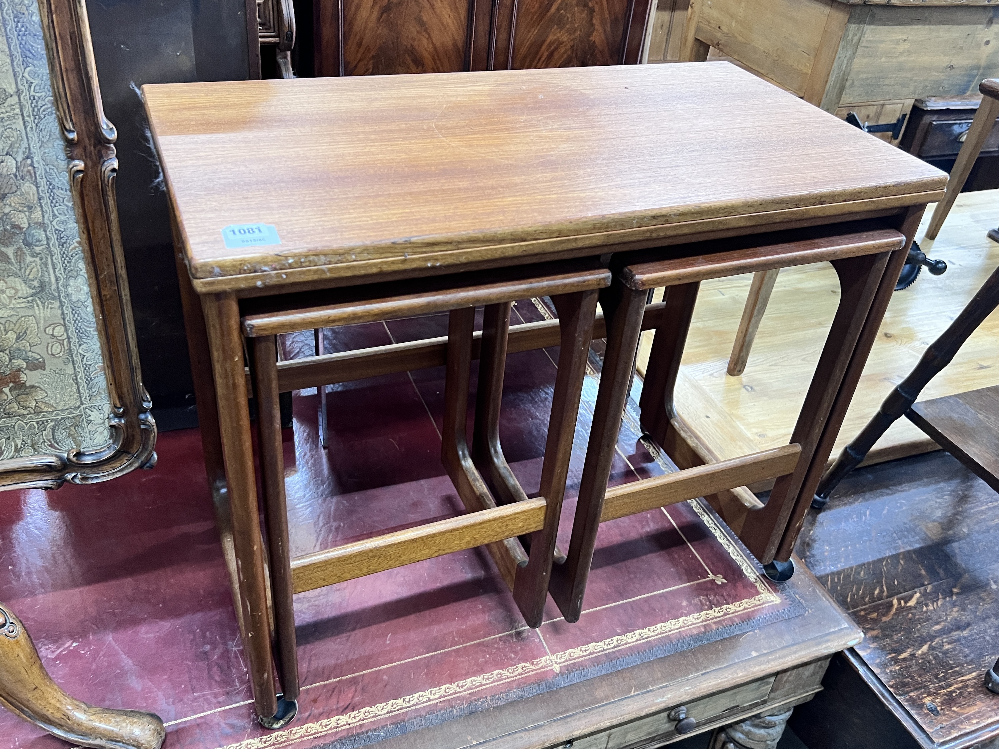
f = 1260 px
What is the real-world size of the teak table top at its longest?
~0.80 metres.
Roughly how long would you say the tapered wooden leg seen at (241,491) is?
~0.41 metres.
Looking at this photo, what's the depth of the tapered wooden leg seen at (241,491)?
~1.21 metres.
